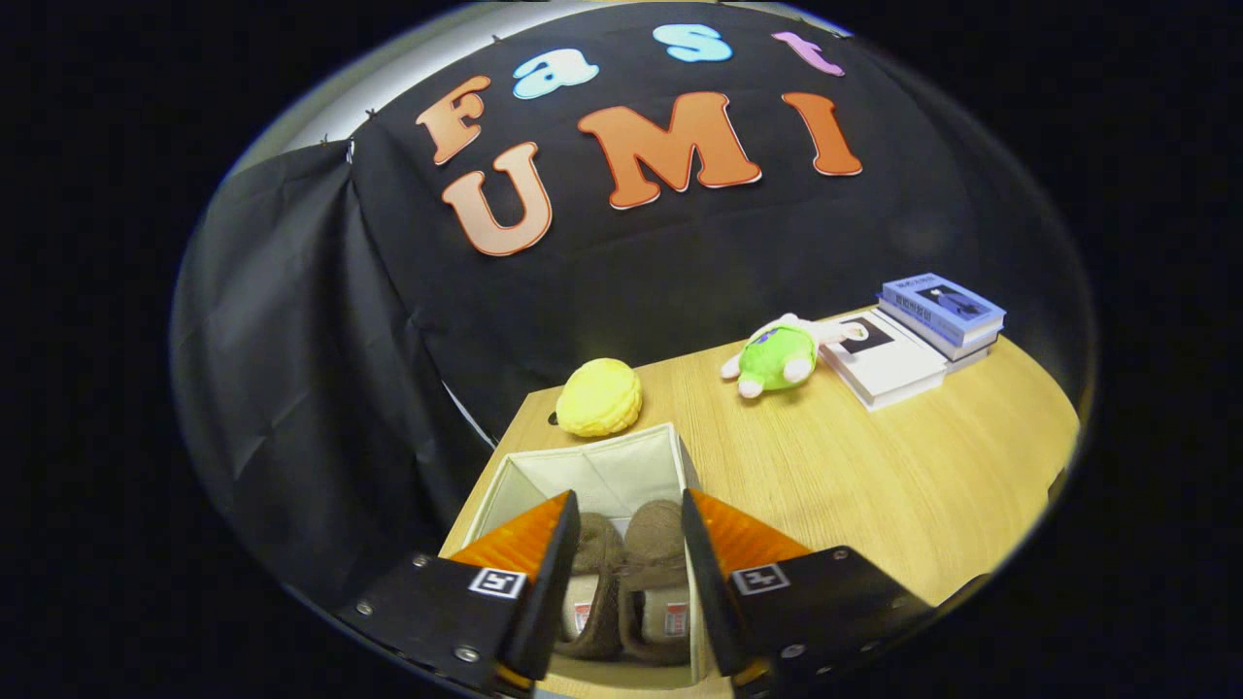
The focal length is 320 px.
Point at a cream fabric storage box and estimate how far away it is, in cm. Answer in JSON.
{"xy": [621, 464], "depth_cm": 30.6}
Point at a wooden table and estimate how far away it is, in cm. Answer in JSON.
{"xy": [873, 484], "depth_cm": 27.3}
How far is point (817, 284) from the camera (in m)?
0.69
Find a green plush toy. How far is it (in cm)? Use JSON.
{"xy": [777, 356], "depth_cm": 44.6}
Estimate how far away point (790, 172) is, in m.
0.55
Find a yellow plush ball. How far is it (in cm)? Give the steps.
Location: (600, 397)
Endpoints: (558, 398), (642, 398)
Size in pixels = 642 − 558 = 84 px
Real size ≈ 14.6 cm
Depth = focal length × real size / size in pixels = 320 × 14.6 / 84 = 55.6 cm
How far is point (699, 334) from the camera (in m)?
0.81
